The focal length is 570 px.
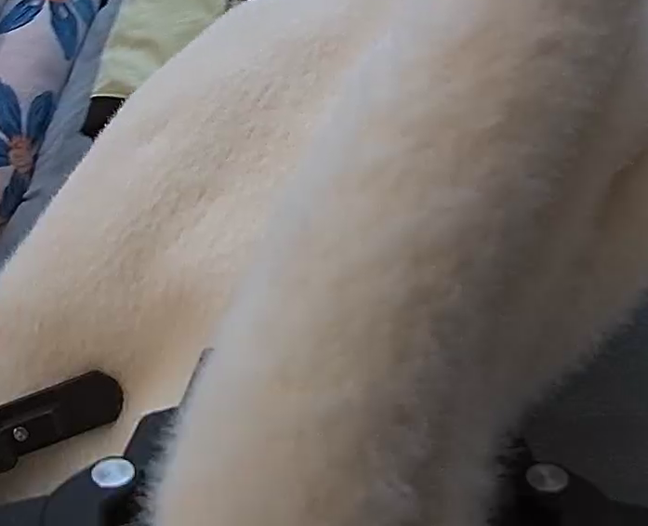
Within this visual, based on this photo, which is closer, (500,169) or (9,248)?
(500,169)

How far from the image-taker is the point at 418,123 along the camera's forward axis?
80 mm

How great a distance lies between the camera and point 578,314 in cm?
10.0

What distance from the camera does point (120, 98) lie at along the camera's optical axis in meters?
0.562

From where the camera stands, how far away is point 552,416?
0.645 ft

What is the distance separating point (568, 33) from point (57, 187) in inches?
29.04

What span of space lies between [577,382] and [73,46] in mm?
984

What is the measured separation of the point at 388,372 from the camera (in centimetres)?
7.4

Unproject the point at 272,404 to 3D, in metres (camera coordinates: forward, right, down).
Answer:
(0.078, -0.007, 0.020)

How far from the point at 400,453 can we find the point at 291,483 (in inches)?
0.59

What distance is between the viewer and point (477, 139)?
0.077 m

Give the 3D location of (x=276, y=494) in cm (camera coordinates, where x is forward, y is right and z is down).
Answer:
(7.3, -0.6, 3.1)

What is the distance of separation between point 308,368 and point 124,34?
2.112ft

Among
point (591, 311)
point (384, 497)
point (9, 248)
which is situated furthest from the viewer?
point (9, 248)

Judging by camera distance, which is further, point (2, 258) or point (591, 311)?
point (2, 258)

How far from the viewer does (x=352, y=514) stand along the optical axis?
2.73 inches

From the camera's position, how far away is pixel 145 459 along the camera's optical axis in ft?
0.309

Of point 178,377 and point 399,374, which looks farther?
point 178,377

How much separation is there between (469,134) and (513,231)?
0.015 m

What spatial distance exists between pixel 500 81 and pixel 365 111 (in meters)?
0.021

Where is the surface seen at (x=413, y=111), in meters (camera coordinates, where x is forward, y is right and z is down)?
(0.081, 0.013, -0.022)

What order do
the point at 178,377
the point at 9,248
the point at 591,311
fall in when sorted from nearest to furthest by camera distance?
the point at 591,311 < the point at 178,377 < the point at 9,248

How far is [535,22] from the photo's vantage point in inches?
3.01
